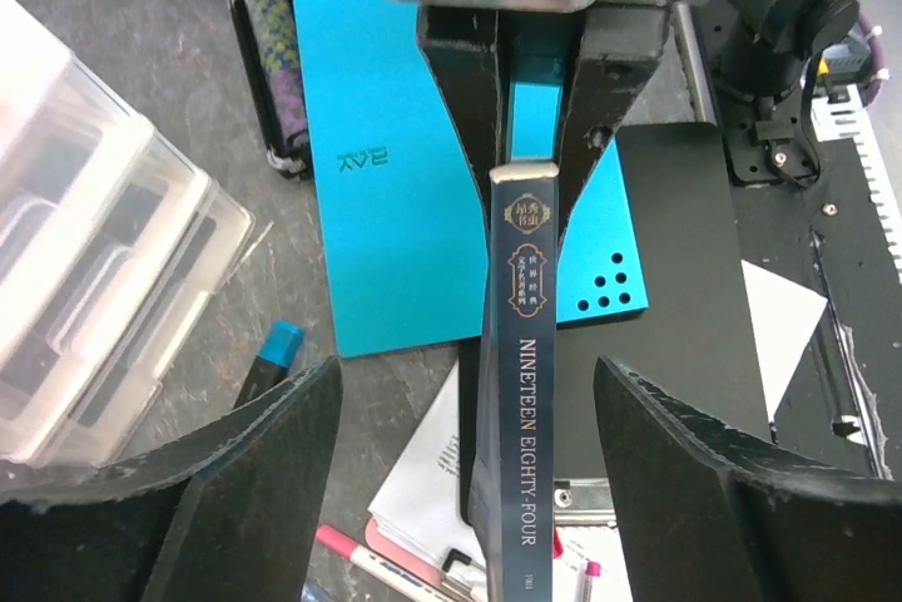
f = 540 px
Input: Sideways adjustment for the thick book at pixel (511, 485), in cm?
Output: Right 1.3 cm
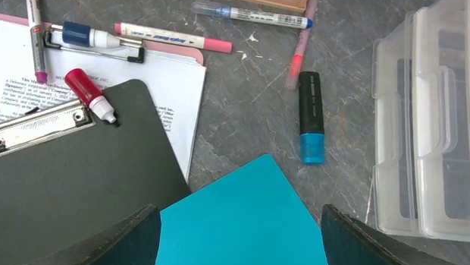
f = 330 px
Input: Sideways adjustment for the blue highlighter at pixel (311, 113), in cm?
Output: Right 7.5 cm
